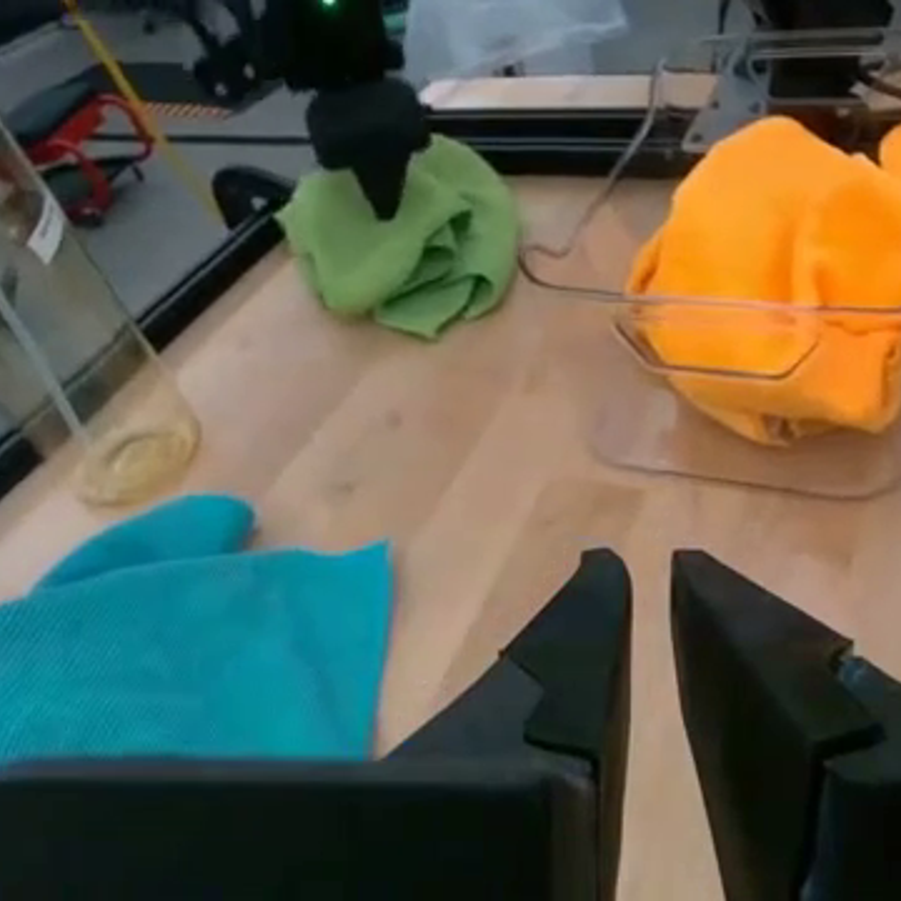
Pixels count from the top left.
Input: Would a person facing the camera need to reach to their right to get the teal towel located at (188, 646)? Answer in JSON.
Output: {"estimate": "yes"}
Input: In an upside-down mirrored copy of this picture, flipped only top to bottom, which half holds the orange cloth located at (799, 229): right or left? Answer in JSON.
Output: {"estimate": "right"}
